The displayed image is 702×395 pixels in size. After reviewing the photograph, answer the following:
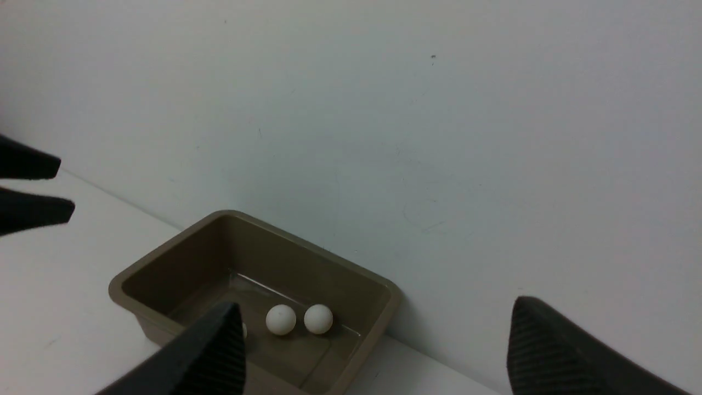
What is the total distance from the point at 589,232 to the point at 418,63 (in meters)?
0.26

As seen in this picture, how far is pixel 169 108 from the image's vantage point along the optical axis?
2.360 ft

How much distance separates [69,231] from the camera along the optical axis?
2.548 ft

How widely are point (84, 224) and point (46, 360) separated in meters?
0.27

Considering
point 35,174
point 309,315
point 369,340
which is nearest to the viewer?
point 35,174

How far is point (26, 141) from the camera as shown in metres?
0.92

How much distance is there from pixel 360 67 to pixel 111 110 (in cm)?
44.2

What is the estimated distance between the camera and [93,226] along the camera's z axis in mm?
798

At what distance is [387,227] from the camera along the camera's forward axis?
2.127 feet

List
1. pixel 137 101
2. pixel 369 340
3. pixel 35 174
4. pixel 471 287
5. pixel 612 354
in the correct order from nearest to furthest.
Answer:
1. pixel 612 354
2. pixel 35 174
3. pixel 369 340
4. pixel 471 287
5. pixel 137 101

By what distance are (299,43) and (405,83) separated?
138mm

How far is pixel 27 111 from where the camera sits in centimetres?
87.5

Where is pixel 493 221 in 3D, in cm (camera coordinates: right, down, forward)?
(15.3, 1.8, 57.5)

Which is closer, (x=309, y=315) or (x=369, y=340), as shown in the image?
(x=369, y=340)

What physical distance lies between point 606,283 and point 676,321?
0.08 m

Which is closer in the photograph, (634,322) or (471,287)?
(634,322)

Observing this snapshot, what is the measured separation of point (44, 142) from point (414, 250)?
706 millimetres

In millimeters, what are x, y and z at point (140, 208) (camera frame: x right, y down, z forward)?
(-377, 3, 853)

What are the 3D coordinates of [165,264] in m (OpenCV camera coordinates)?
(-0.254, 0.075, 0.650)

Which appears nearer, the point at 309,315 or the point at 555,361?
the point at 555,361

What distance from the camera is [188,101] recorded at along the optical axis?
69.7 cm

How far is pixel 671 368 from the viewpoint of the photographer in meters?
0.56

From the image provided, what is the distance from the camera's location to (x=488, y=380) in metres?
0.68
